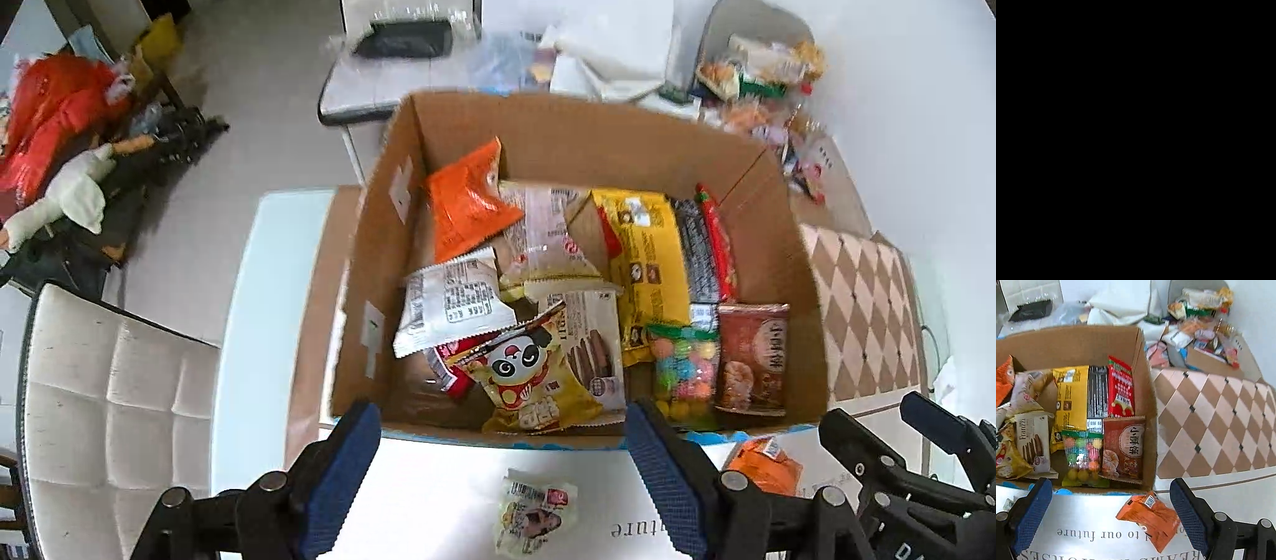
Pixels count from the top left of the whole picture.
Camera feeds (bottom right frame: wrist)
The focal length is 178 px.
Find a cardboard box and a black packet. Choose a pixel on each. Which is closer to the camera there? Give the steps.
Cardboard box: at (1147, 399), depth ≈ 23.4 cm
Black packet: at (1097, 394), depth ≈ 28.3 cm
Depths: 23.4 < 28.3
Answer: cardboard box
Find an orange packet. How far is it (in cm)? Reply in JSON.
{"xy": [1149, 518], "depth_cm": 24.2}
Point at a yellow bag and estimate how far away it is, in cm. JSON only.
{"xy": [1070, 397], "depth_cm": 27.9}
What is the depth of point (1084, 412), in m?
0.273
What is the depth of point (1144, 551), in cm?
24.8
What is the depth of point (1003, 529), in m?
0.062
